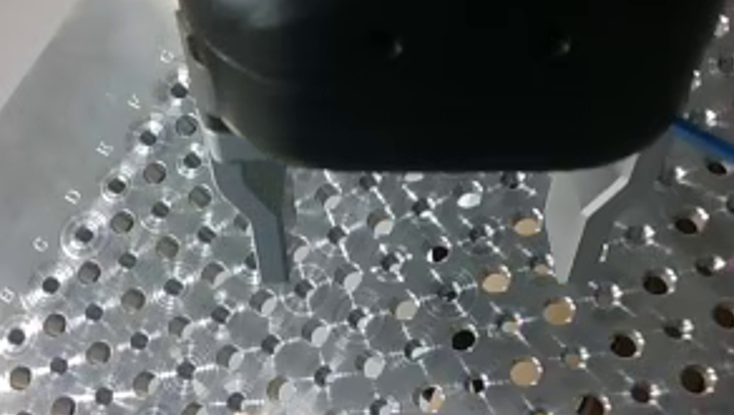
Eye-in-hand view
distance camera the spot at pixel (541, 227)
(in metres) 0.23 m
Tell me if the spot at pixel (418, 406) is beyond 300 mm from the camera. No
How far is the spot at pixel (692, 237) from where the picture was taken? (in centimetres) 22 cm
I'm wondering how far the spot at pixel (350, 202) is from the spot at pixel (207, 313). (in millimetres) 58 mm
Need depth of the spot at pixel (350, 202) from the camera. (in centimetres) 24 cm
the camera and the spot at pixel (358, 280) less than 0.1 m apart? No
